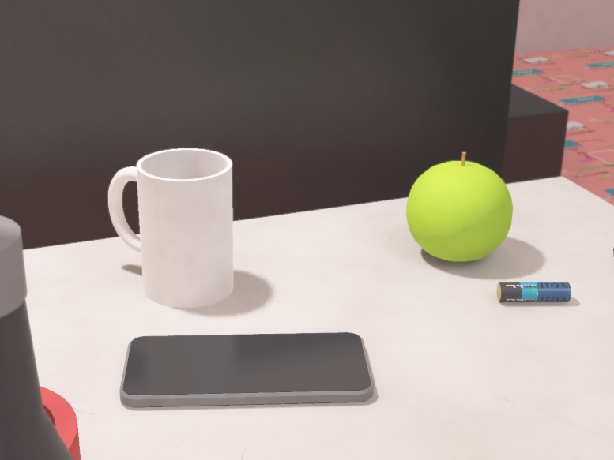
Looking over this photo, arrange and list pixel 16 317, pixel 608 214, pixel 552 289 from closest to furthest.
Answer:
pixel 16 317 < pixel 552 289 < pixel 608 214

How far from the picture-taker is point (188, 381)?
0.598 m

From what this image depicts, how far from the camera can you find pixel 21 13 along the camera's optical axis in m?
0.830

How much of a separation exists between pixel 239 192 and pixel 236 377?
1.265 feet

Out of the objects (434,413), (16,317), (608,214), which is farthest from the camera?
(608,214)

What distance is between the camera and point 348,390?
0.592 metres

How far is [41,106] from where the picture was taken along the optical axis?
0.865 meters

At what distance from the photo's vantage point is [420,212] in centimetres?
74.8

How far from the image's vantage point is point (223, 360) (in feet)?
2.036

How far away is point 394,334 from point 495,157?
44.3cm

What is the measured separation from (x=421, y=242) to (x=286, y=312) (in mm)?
129

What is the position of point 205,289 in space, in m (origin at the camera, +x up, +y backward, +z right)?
(-0.041, -0.698, -0.071)

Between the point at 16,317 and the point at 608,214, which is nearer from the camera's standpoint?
the point at 16,317

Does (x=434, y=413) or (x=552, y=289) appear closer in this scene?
(x=434, y=413)

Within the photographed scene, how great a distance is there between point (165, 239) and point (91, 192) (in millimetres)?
255

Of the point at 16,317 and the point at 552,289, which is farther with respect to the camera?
the point at 552,289

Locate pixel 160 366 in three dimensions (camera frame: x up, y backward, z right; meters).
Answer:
(-0.083, -0.613, -0.089)

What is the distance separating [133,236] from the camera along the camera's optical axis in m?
0.739

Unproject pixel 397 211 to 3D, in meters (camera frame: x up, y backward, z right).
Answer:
(0.016, -0.868, 0.078)

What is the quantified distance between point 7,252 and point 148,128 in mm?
678

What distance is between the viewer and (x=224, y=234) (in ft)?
2.279

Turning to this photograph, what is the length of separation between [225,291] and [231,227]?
47 mm

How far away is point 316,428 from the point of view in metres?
0.571
